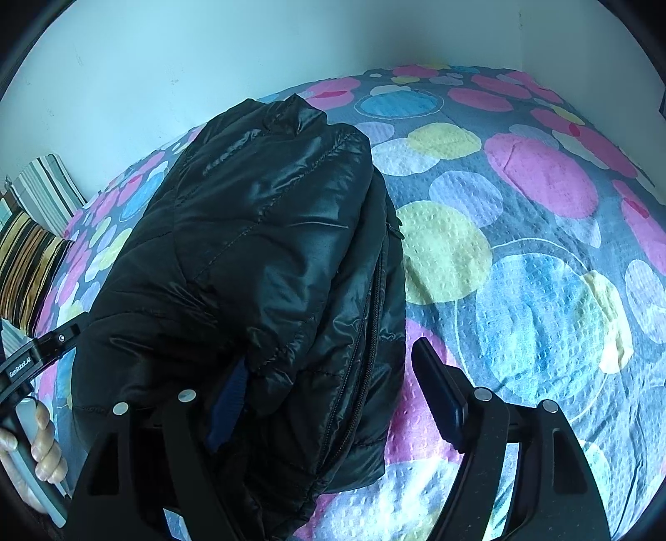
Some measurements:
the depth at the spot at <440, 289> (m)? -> Roughly 0.17 metres
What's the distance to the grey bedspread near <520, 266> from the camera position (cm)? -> Roughly 16 centimetres
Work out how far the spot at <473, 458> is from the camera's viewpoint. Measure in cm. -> Roughly 4 centimetres
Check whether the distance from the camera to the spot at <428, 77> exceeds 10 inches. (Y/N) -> Y
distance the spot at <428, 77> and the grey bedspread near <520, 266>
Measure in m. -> Roughly 0.56 metres
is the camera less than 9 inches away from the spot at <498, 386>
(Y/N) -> Y
